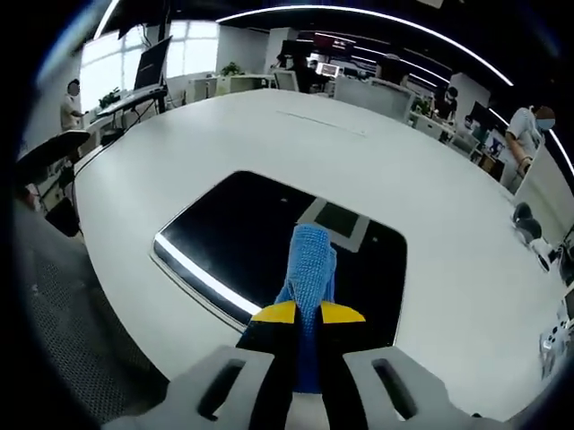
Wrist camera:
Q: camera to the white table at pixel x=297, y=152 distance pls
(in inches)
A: around 12.4 in
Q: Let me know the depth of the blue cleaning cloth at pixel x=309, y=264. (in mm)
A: around 113 mm
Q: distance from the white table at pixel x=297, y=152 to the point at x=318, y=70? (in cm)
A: around 287.7 cm
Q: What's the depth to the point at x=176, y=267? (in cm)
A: around 13.2 cm
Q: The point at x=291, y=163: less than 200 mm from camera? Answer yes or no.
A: no
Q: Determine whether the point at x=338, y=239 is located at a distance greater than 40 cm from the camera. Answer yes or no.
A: no
